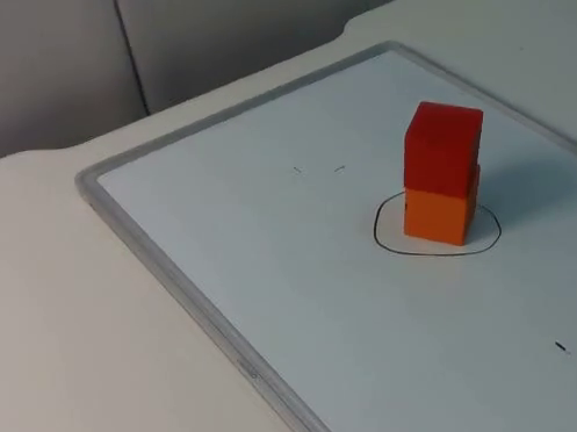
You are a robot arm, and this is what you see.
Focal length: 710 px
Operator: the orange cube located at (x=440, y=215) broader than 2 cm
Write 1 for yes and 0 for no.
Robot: 1
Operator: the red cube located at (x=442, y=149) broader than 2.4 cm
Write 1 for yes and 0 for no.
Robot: 1
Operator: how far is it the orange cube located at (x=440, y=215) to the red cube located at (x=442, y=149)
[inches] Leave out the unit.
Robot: 2.5
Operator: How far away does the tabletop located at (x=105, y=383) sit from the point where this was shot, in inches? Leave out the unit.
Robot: 20.0
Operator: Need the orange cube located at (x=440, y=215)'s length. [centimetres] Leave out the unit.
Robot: 10.9
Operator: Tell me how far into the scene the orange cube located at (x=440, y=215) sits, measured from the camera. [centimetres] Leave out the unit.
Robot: 57.0
